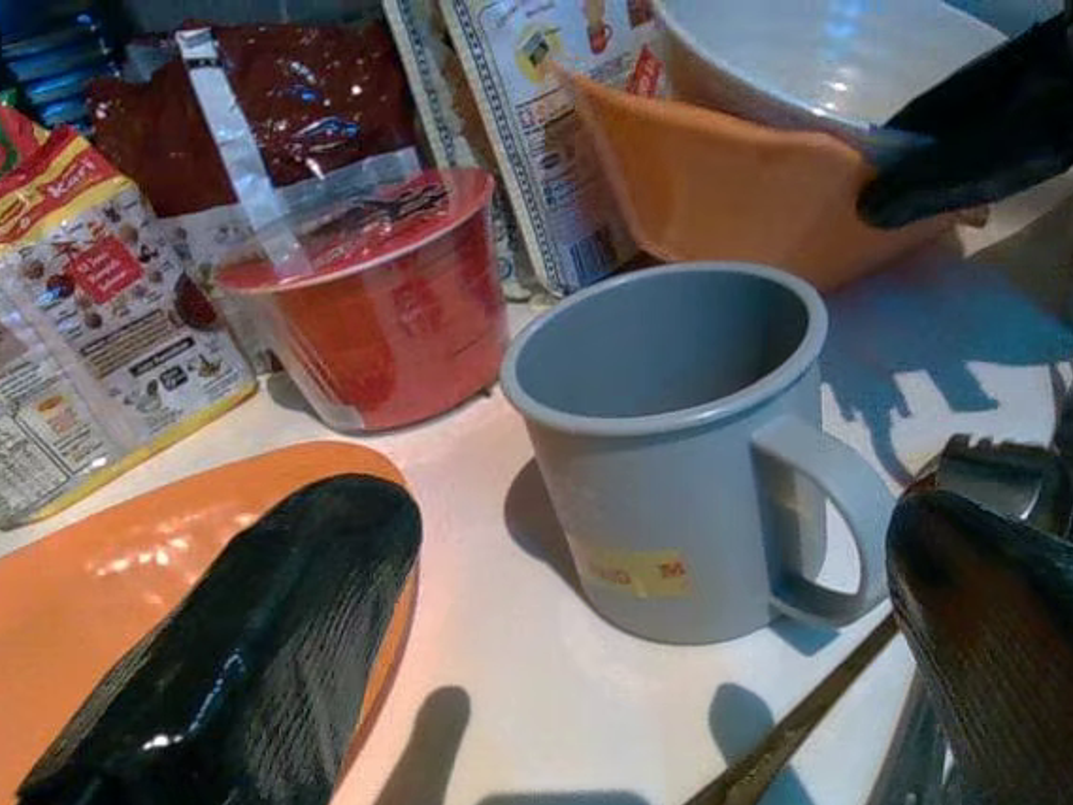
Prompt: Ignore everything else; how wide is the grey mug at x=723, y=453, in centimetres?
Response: 7.1 centimetres.

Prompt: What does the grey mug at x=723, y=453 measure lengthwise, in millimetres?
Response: 107 millimetres.

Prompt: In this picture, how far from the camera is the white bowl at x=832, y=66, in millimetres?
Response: 347 millimetres.

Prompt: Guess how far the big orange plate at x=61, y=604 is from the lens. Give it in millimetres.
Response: 283 millimetres.

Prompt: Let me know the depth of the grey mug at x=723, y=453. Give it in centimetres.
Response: 17.1 centimetres.

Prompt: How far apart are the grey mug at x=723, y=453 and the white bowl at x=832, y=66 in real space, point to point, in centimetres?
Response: 26.3 centimetres.

